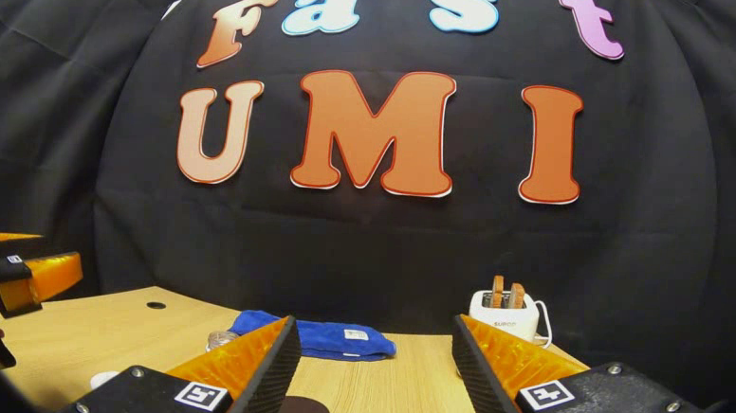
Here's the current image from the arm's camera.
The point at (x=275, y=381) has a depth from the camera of 10 cm.
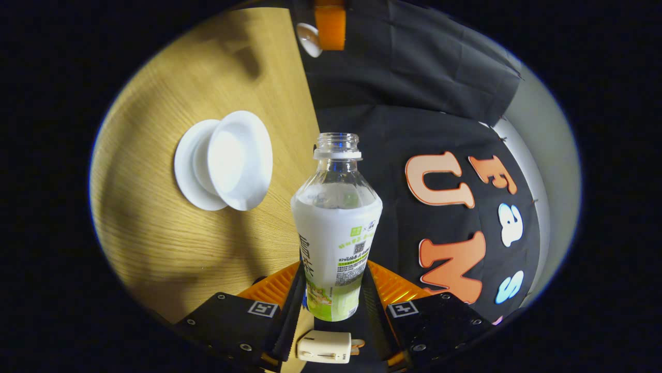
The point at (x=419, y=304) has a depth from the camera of 6 cm.
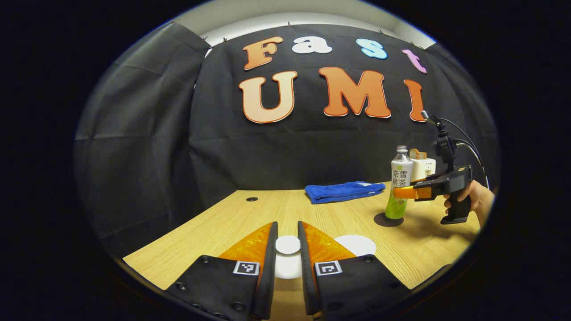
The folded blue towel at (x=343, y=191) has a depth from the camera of 58 cm.
